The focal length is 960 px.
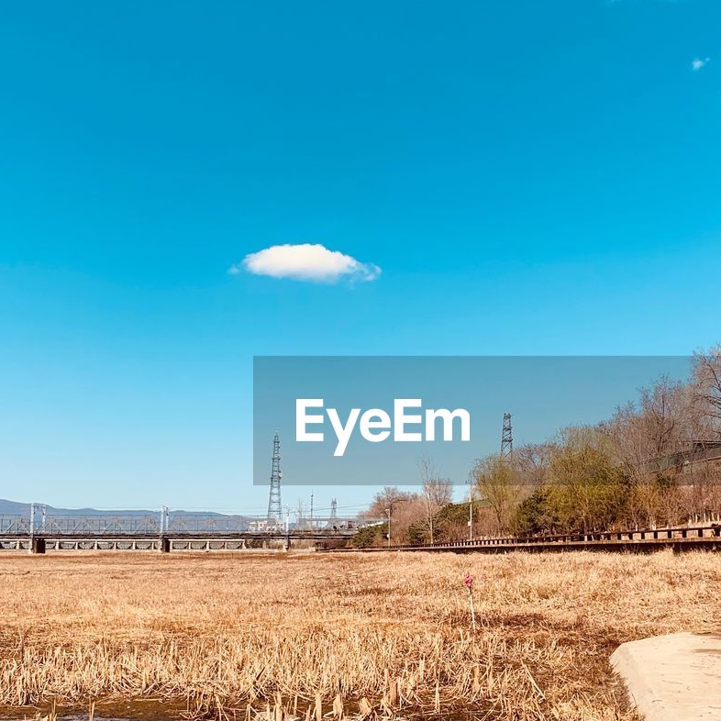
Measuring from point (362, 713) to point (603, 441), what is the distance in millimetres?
46891

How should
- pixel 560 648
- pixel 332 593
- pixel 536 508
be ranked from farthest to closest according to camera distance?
pixel 536 508 → pixel 332 593 → pixel 560 648

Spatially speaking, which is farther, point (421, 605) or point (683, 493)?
point (683, 493)

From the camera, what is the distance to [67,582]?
32.7 m

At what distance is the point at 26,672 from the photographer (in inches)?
468

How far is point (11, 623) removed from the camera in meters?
19.0

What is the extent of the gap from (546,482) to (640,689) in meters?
50.2

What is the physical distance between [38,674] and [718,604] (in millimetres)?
12526

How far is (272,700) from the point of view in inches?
416

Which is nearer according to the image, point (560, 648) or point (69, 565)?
point (560, 648)

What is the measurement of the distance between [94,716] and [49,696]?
128 centimetres

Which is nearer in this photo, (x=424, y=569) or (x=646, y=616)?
(x=646, y=616)

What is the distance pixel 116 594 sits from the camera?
86.9ft

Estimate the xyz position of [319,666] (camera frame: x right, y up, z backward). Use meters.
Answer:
(-0.51, -3.88, -12.01)

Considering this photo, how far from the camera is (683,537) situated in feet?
115

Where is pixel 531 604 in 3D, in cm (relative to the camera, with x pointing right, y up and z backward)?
(390, -556, -2139)

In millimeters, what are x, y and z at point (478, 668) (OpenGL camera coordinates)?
(1528, -3998, -12171)

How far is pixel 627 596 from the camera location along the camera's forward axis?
2003 centimetres

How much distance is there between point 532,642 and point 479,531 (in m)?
58.2

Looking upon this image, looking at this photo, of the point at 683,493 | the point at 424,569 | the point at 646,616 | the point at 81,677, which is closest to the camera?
the point at 81,677

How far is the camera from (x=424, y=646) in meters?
14.1

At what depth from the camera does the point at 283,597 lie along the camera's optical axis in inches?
993

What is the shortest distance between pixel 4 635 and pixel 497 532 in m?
54.4
